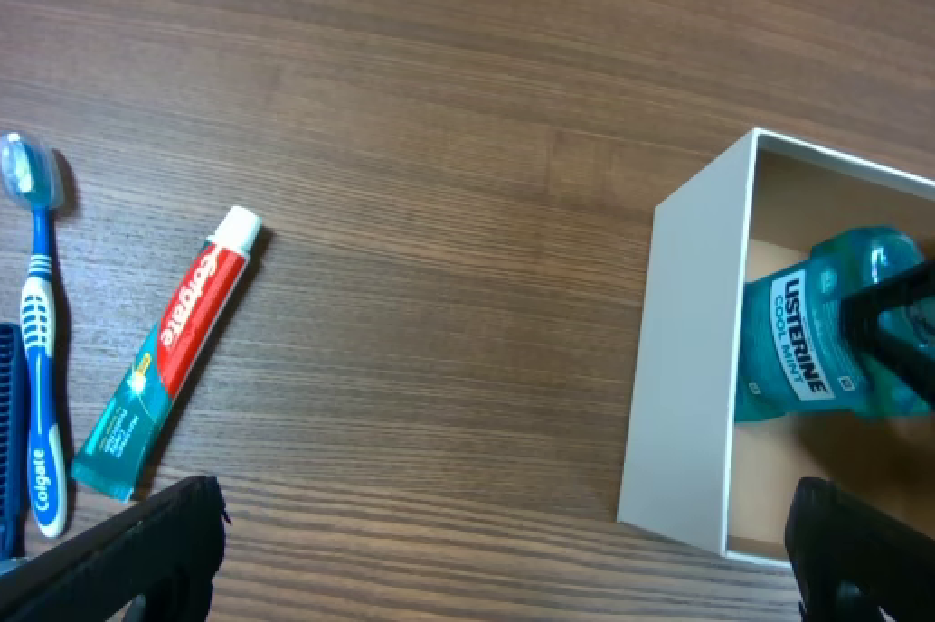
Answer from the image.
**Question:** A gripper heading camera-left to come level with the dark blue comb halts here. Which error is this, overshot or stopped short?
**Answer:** stopped short

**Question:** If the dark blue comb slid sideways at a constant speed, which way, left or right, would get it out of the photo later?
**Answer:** right

